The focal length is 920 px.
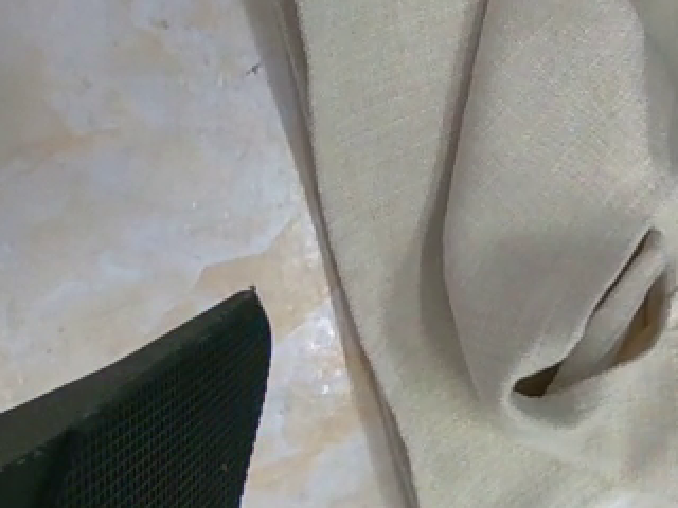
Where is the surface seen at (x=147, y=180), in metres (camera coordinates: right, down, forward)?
(-0.044, -0.018, 0.232)

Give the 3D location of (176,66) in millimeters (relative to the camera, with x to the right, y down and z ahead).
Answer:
(-37, -45, 228)

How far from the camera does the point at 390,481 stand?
0.942ft

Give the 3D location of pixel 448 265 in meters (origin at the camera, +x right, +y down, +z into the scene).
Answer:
(0.033, 0.003, 0.272)

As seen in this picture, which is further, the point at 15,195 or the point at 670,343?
the point at 670,343

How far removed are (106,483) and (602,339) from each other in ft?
0.732

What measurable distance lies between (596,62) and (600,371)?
0.338 ft

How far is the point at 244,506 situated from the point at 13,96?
12.4 cm

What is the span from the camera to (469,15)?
0.258 meters

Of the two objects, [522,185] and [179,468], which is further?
[522,185]

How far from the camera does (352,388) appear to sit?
0.895 feet

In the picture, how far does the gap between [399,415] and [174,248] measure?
87mm

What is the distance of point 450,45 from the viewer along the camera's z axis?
257mm

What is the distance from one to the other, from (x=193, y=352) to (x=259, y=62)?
0.418 ft

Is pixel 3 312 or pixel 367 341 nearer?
pixel 3 312

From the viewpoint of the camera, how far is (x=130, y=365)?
0.120 m

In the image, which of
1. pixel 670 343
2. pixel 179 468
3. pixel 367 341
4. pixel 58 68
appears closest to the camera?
pixel 179 468

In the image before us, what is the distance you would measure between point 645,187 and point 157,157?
0.151 metres

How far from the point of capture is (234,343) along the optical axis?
13.8 cm

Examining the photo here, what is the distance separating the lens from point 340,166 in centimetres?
25.2

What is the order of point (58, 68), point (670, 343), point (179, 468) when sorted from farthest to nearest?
point (670, 343)
point (58, 68)
point (179, 468)

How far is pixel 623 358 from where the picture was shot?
0.991ft

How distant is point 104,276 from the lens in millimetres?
234
